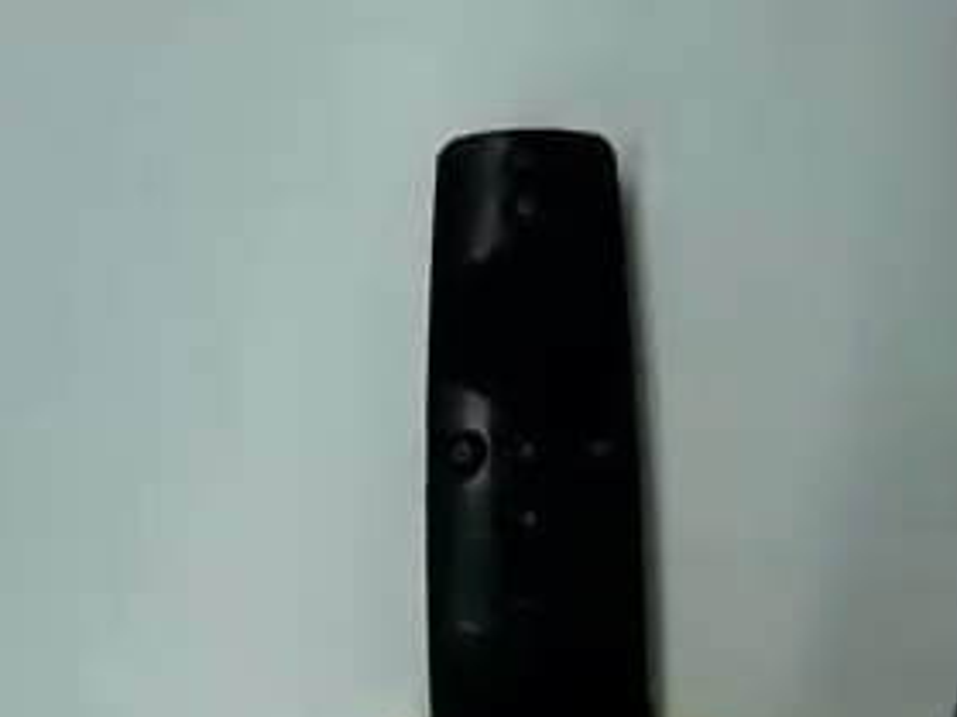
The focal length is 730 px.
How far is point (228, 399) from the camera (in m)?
0.15
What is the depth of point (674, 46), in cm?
16.8
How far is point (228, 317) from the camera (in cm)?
15.2
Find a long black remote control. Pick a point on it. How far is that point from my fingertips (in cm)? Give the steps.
Where the fingertips would meet: at (542, 660), depth: about 12.4 cm
Long black remote control: at (536, 560), depth: about 11.4 cm
Ahead = object depth - fingertip depth = 11.4 - 12.4 = -1.0 cm
Right of the fingertips: about -0.1 cm
Down from the fingertips: about -2.2 cm
Distance = sqrt(ahead^2 + right^2 + down^2) = sqrt((-1.0)^2 + (-0.1)^2 + (-2.2)^2) = 2.4 cm
